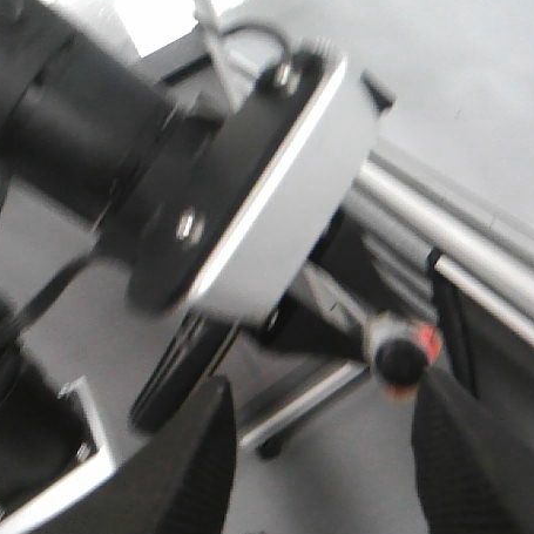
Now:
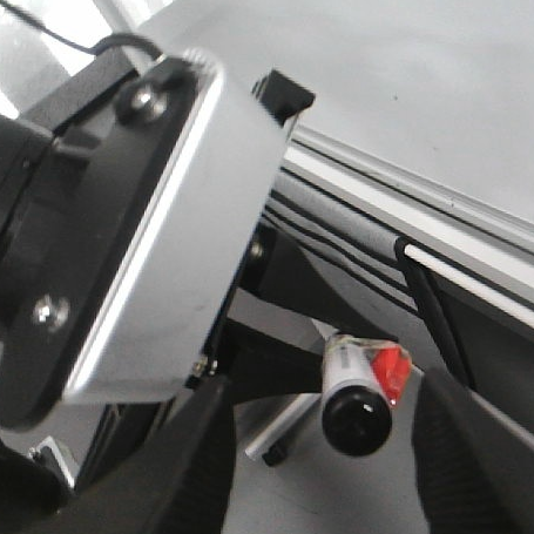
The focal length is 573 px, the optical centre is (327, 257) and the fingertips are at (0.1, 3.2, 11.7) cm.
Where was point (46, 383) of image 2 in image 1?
[180, 282]
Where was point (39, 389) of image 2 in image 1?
[174, 284]
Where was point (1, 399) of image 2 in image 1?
[139, 289]
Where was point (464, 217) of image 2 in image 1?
[499, 239]
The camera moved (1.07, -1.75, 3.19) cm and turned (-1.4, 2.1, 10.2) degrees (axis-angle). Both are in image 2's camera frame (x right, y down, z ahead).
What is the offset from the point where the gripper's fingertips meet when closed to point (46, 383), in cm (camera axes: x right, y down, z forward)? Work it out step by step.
Same point in image 1: (180, 282)
Lens distortion: small
With the camera's turn undone = (180, 282) rotated by (1.4, -2.1, -10.2) degrees = (163, 296)
Shift in x = 163 - 46 = 117 px
Pixels from centre = 163 - 327 = -164 px
Depth = (focal length × move right - pixels from centre × move ahead) / shift = (573 × 1.07 - (-164) × 3.19) / 117 = (613.11 - (-523.16)) / 117 = 1136.27 / 117 = 9.7 cm
Right of the camera = (x - centre x) × depth / focal length = (46 - 327) × 9.7 / 573 = -4.8 cm
Down from the camera = (y - centre y) × depth / focal length = (383 - 257) × 9.7 / 573 = 2.1 cm
Offset = (right, down, depth) - fingertips = (-4.8, 2.1, 9.7) - (0.1, 3.2, 11.7) = (-4.9, -1.1, -2.0) cm
If I closed now, would that point be between the fingertips? no
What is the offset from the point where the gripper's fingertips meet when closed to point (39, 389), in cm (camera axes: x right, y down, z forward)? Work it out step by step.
Same point in image 1: (174, 284)
Lens distortion: small
With the camera's turn undone = (174, 284) rotated by (1.4, -2.1, -10.2) degrees = (158, 299)
Shift in x = 158 - 39 = 119 px
Pixels from centre = 158 - 327 = -169 px
Depth = (focal length × move right - pixels from centre × move ahead) / shift = (573 × 1.07 - (-169) × 3.19) / 119 = (613.11 - (-539.11)) / 119 = 1152.22 / 119 = 9.7 cm
Right of the camera = (x - centre x) × depth / focal length = (39 - 327) × 9.7 / 573 = -4.9 cm
Down from the camera = (y - centre y) × depth / focal length = (389 - 257) × 9.7 / 573 = 2.2 cm
Offset = (right, down, depth) - fingertips = (-4.9, 2.2, 9.7) - (0.1, 3.2, 11.7) = (-5.0, -1.0, -2.0) cm
If I closed now, would that point be between the fingertips? maybe
